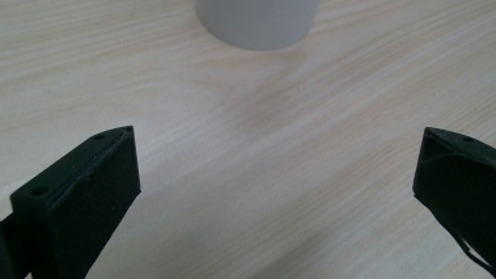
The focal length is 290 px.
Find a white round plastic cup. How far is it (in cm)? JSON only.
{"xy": [258, 0], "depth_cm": 15.7}
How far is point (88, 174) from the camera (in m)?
0.064
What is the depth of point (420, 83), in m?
0.186
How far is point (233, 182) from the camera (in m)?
0.136
